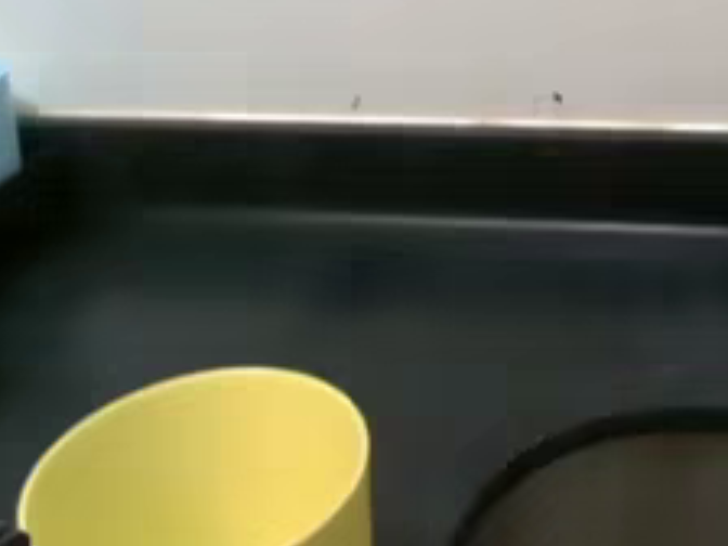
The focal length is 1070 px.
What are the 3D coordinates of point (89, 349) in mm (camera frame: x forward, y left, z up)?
(467, 110, -31)

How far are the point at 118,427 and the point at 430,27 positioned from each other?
0.965 ft

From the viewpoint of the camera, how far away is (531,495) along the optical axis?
0.354 metres

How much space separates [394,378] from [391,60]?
0.593 feet

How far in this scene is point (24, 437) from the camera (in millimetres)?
418

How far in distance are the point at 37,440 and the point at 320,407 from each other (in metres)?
0.181

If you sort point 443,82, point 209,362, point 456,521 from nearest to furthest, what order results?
1. point 456,521
2. point 209,362
3. point 443,82

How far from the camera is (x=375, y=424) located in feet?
1.279

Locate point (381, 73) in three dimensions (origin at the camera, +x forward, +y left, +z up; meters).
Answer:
(0.526, -0.010, 0.098)

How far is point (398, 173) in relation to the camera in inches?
20.80

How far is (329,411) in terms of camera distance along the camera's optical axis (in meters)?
0.268

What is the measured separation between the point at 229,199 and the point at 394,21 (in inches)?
4.99

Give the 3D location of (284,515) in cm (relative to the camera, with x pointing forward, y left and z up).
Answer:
(29.1, 1.9, -6.3)

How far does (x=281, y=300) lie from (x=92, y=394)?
87 mm

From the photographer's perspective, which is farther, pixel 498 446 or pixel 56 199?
pixel 56 199

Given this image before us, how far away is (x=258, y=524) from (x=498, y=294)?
7.58 inches

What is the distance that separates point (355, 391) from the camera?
0.411 m

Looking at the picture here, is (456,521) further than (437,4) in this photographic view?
No

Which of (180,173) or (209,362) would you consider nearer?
(209,362)

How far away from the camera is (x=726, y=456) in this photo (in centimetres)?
35.3

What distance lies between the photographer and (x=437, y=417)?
1.274 feet

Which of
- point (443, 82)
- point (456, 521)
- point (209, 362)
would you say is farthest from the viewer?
point (443, 82)

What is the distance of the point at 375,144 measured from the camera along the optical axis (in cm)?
52.5
